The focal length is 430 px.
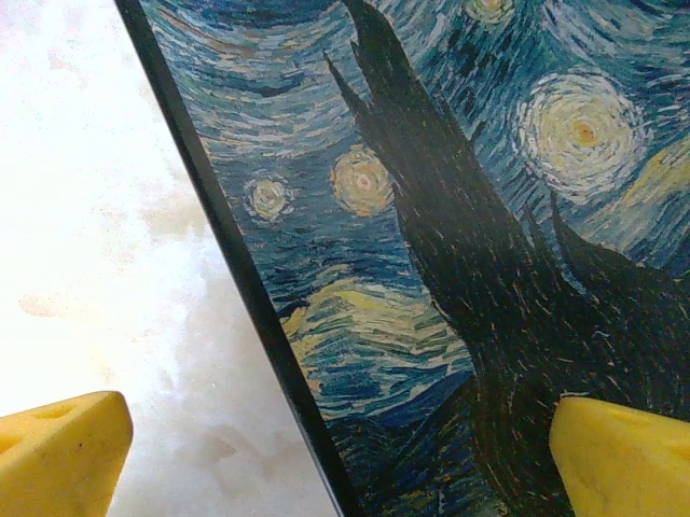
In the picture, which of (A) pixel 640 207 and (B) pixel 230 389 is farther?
(B) pixel 230 389

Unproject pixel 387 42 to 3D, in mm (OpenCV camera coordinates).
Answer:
(12, -51, 99)

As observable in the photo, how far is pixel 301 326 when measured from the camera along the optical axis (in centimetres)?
9.3

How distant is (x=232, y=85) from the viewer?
0.096 meters

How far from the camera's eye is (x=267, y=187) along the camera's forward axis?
0.095 meters

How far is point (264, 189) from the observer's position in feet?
0.311

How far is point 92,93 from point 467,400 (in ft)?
0.616

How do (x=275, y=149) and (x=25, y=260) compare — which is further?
(x=25, y=260)

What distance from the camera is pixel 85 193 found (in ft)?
0.572

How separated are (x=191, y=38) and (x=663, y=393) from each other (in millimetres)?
135

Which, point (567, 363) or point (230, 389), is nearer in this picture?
point (567, 363)

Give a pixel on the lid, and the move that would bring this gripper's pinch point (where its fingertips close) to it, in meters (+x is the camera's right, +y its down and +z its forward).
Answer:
(431, 215), offset (0.020, -0.045, 0.002)

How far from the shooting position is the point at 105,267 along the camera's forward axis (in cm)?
17.2

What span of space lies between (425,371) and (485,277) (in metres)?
0.025

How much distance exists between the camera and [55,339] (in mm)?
169

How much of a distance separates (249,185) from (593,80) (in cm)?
8.6

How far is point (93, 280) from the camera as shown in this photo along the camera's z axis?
17.2 cm

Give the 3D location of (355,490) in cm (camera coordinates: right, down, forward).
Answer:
(0.4, 4.9, 9.1)
